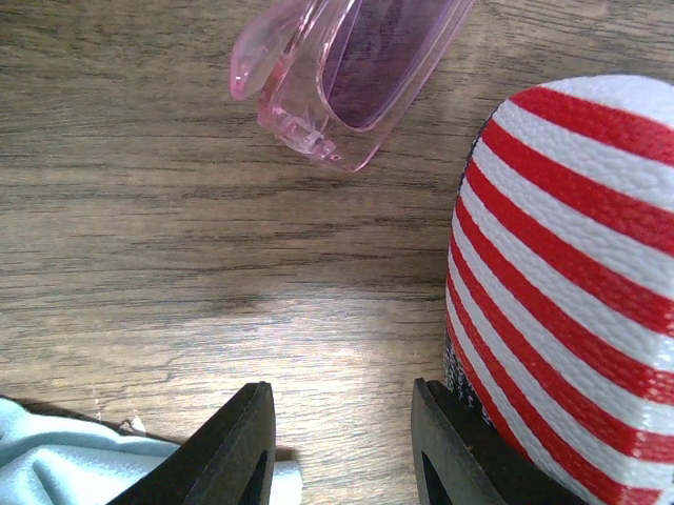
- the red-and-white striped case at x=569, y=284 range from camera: 0.054 m
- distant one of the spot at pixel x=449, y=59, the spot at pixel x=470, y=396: the spot at pixel x=449, y=59
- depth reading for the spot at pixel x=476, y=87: 0.111 m
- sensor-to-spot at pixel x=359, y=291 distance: 0.121 m
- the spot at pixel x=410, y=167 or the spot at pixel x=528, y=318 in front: the spot at pixel x=528, y=318
